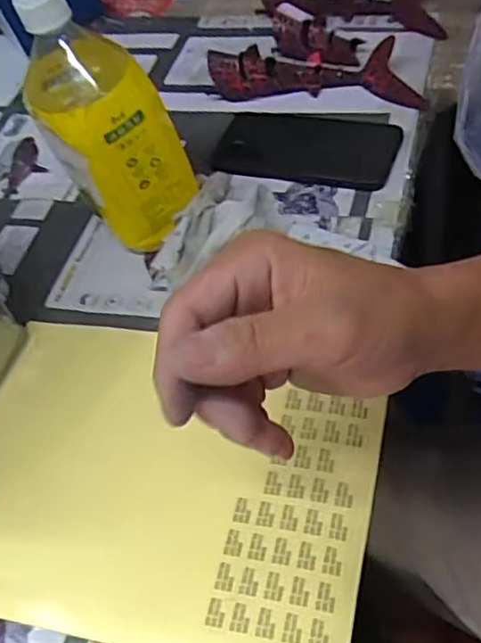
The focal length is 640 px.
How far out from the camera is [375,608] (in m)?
0.77

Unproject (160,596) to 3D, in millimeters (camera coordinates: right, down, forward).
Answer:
(-46, 160, 377)

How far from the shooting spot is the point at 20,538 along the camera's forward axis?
0.42 meters

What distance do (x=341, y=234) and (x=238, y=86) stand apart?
0.705 feet

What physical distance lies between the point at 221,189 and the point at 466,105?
0.21 m

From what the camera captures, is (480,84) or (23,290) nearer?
(480,84)

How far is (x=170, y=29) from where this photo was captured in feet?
2.47

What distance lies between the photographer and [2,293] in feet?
1.61

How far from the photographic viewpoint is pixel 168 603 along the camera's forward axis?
0.37 m

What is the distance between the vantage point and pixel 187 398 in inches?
9.79

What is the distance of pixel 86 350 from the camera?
49.9 centimetres

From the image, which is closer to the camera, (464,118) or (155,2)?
(464,118)

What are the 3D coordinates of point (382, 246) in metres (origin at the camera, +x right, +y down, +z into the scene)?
(0.111, -0.058, 0.495)

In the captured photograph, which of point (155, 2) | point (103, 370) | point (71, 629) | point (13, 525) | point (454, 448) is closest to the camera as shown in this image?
point (71, 629)

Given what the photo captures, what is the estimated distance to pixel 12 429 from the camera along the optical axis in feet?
1.55

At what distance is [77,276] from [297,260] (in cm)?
32.7

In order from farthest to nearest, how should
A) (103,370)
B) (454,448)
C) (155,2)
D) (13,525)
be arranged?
(155,2) → (454,448) → (103,370) → (13,525)

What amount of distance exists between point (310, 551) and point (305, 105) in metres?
0.43

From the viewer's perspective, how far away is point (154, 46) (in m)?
0.75

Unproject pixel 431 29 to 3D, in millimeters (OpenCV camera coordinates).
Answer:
(197, -300, 653)

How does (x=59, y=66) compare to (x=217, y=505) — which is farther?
(x=59, y=66)

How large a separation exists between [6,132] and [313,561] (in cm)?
55.3

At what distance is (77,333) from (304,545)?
0.24 m
